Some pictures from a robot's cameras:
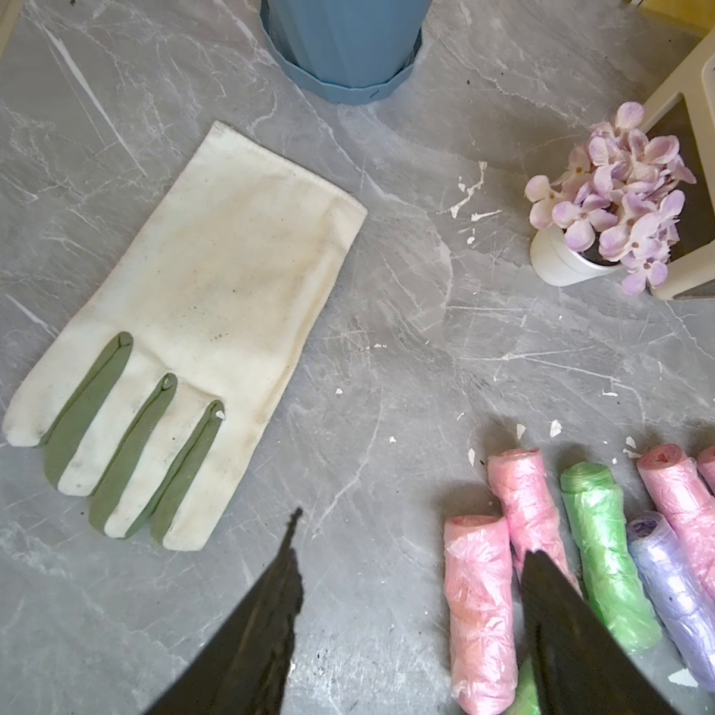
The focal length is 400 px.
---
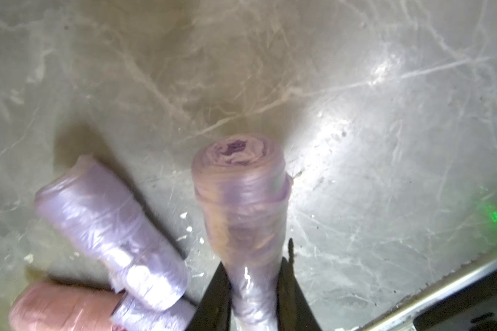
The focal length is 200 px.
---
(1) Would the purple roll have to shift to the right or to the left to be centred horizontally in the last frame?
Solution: right
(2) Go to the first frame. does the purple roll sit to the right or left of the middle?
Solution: right
